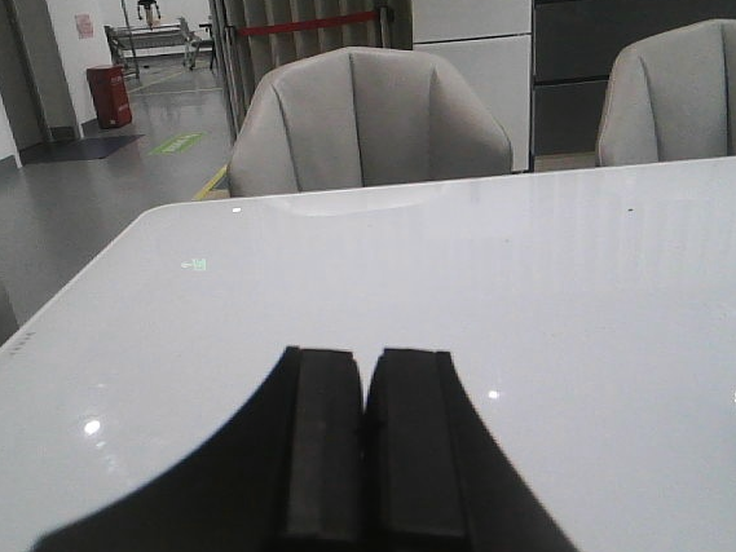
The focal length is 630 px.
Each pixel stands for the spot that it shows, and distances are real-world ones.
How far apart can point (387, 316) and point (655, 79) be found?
2.458 feet

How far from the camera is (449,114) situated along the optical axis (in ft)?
3.633

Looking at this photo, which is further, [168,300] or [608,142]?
[608,142]

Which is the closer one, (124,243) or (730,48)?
(124,243)

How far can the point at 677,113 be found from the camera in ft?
3.391

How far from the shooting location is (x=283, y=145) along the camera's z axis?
44.05 inches

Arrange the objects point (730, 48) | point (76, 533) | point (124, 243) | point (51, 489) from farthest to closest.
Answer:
point (730, 48), point (124, 243), point (51, 489), point (76, 533)

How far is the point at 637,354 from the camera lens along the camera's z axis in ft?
1.512

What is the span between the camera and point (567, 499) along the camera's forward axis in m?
0.344

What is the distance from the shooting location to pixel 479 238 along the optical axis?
0.691 m

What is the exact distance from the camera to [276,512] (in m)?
0.072

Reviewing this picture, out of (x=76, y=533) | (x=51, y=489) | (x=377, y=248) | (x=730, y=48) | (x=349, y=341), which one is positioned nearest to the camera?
(x=76, y=533)

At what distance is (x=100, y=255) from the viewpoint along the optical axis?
750 millimetres

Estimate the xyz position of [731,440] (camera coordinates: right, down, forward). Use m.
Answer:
(0.210, 0.094, 0.373)

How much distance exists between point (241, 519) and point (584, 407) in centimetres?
37.9

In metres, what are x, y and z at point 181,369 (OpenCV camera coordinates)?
(-0.146, 0.073, 0.502)

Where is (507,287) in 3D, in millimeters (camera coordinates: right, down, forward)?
(127, 10, 576)

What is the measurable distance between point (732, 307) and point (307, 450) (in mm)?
515

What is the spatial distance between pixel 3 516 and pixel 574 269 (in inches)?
19.09

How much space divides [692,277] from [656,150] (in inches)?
21.46

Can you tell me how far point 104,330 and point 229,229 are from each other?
251 mm

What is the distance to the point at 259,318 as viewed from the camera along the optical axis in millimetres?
567

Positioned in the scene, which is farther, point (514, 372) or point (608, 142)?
point (608, 142)
